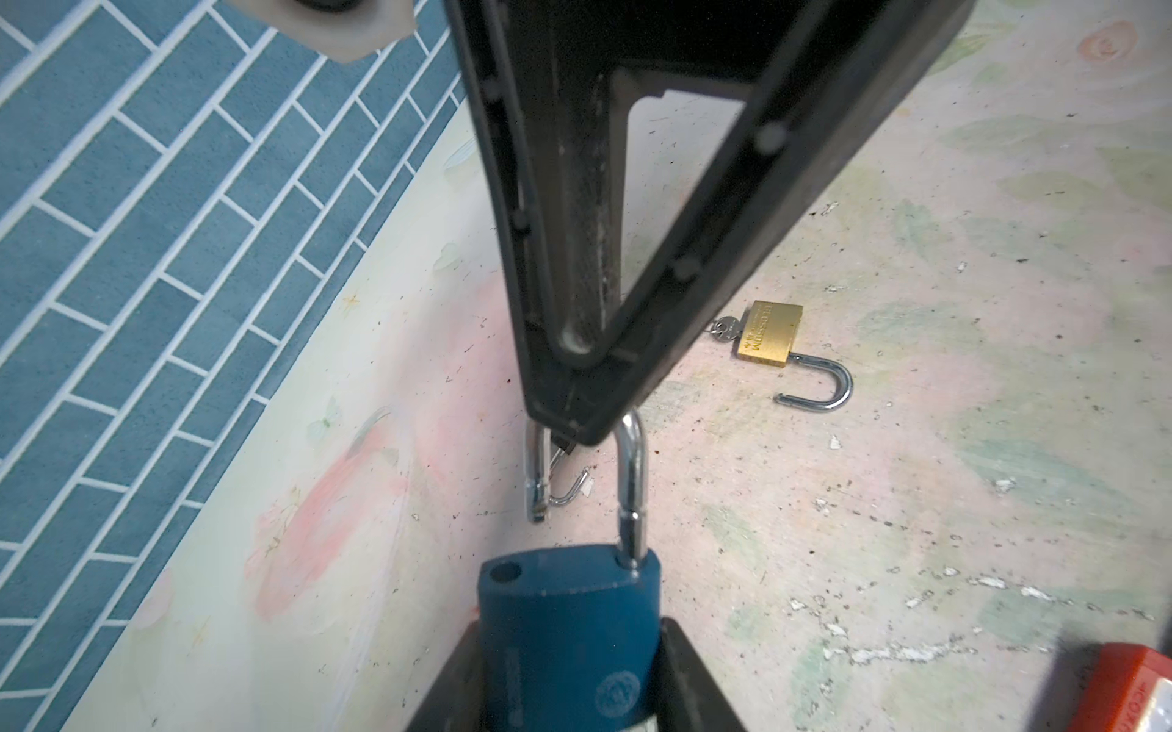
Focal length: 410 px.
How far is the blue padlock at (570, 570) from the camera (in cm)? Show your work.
Actual span ~ 3.6 cm
Opposite edges: (480, 570), (660, 570)
Apparent span = 660 - 480 = 180 px
Depth = focal length * actual span / apparent span = 410 * 3.6 / 180 = 8.2 cm
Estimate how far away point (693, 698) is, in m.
0.068
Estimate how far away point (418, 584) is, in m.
0.281
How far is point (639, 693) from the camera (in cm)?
8.1
